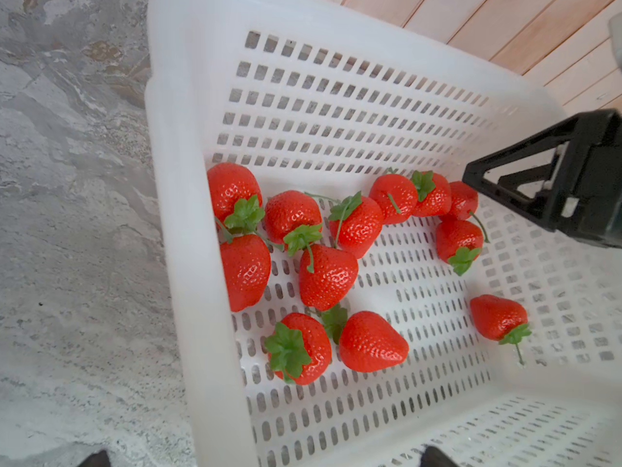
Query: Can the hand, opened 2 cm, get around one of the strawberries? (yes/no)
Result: no
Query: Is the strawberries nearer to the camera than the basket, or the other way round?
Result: basket
